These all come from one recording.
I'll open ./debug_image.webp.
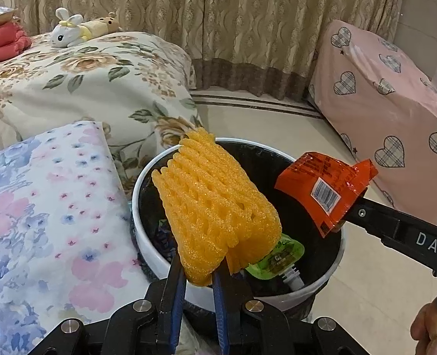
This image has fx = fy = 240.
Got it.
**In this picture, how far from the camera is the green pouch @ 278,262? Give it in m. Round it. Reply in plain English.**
In this image, the depth of the green pouch @ 278,262 is roughly 0.23 meters.

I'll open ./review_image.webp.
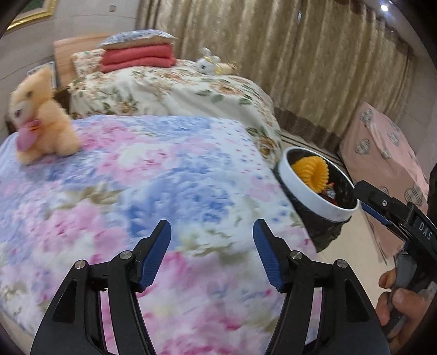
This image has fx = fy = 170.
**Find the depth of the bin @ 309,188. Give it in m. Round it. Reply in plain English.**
The camera depth at the bin @ 309,188 is 0.24 meters.

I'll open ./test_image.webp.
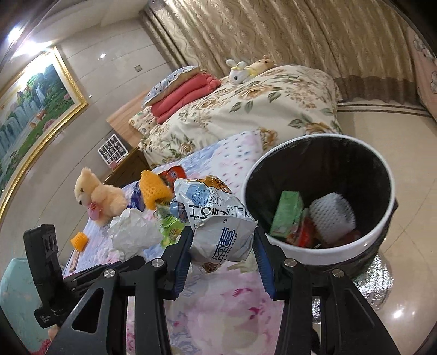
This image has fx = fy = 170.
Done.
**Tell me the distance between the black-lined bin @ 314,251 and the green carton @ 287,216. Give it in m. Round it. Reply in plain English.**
Taking depth into account, the black-lined bin @ 314,251 and the green carton @ 287,216 are 0.15 meters apart.

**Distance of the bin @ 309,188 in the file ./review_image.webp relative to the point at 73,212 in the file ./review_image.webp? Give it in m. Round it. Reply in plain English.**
Measured point to point, the point at 73,212 in the file ./review_image.webp and the bin @ 309,188 in the file ./review_image.webp are 0.35 meters apart.

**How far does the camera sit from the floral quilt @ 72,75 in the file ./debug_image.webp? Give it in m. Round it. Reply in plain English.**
The z-distance from the camera to the floral quilt @ 72,75 in the file ./debug_image.webp is 0.54 meters.

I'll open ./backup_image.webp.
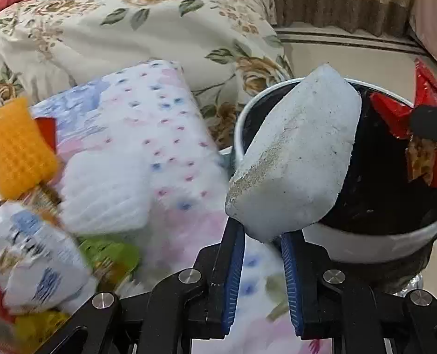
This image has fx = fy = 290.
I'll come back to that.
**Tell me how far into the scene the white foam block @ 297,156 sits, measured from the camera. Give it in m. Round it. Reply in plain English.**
The white foam block @ 297,156 lies at roughly 0.09 meters from the camera.

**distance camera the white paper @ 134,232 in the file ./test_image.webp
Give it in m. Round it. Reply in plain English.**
In camera coordinates, the white paper @ 134,232 in the file ./test_image.webp has a depth of 0.18 meters.

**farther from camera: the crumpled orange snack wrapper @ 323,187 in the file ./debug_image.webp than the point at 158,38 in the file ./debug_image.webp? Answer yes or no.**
No

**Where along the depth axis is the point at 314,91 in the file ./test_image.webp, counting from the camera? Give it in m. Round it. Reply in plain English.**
The point at 314,91 in the file ./test_image.webp is at a depth of 0.61 meters.

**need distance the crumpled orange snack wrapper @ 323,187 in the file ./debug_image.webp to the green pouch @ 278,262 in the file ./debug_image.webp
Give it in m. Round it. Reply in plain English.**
The crumpled orange snack wrapper @ 323,187 in the file ./debug_image.webp and the green pouch @ 278,262 in the file ./debug_image.webp sit about 0.12 meters from each other.

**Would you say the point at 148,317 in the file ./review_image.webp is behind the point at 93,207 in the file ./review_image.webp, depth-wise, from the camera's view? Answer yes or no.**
No

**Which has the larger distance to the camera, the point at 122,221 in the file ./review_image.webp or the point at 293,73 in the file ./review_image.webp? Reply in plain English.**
Of the point at 122,221 in the file ./review_image.webp and the point at 293,73 in the file ./review_image.webp, the more remote from the camera is the point at 293,73 in the file ./review_image.webp.

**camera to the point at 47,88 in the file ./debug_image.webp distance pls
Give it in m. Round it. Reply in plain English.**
The point at 47,88 in the file ./debug_image.webp is at a depth of 0.53 meters.

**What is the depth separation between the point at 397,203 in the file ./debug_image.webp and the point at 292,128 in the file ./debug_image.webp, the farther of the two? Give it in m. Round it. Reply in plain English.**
The depth of the point at 292,128 in the file ./debug_image.webp minus the depth of the point at 397,203 in the file ./debug_image.webp comes out to 0.46 meters.

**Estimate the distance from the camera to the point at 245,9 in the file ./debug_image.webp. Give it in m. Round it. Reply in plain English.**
The distance between the lens and the point at 245,9 in the file ./debug_image.webp is 1.39 meters.

